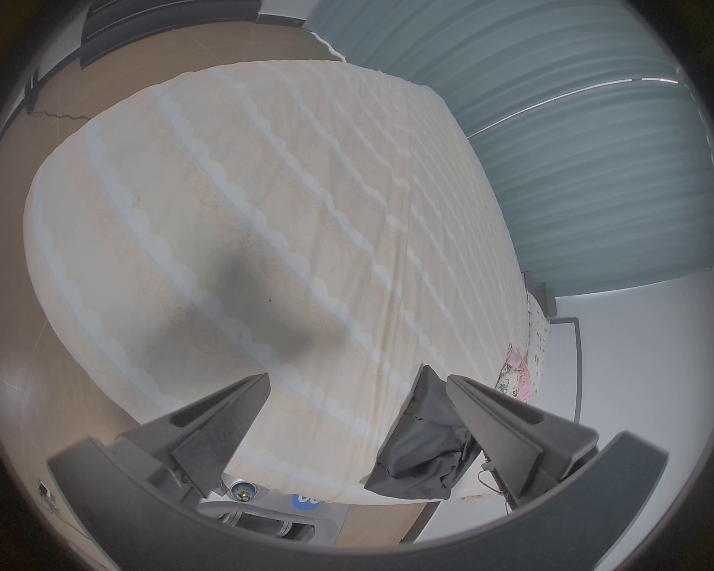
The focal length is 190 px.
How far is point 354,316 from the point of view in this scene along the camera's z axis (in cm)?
19.6

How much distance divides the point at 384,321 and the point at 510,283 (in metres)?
0.910

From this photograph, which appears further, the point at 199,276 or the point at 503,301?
the point at 503,301

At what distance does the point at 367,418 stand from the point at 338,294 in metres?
0.142

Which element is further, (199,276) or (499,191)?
(499,191)

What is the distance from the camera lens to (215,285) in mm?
122

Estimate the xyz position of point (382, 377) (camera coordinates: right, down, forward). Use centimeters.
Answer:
(3.2, 10.5, 20.9)

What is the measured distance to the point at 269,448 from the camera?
0.124 m

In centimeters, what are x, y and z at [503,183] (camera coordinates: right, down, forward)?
(108.0, -74.4, 108.7)

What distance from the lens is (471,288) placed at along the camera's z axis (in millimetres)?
411

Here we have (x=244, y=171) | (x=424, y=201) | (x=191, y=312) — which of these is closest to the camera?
(x=191, y=312)

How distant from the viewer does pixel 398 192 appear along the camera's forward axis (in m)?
0.275

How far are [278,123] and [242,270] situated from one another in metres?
0.169

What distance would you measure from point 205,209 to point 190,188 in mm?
23

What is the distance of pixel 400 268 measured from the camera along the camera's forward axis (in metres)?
0.249

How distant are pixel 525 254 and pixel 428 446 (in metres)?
1.860

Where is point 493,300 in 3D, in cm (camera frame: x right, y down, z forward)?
(44.0, 4.6, 53.4)

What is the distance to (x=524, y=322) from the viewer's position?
997mm

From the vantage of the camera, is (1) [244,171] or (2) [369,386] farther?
(2) [369,386]

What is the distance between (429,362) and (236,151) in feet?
1.154

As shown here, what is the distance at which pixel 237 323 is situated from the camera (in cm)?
12.9

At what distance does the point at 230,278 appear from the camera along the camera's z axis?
130 millimetres

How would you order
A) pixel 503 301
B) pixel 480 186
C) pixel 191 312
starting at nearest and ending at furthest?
pixel 191 312
pixel 503 301
pixel 480 186
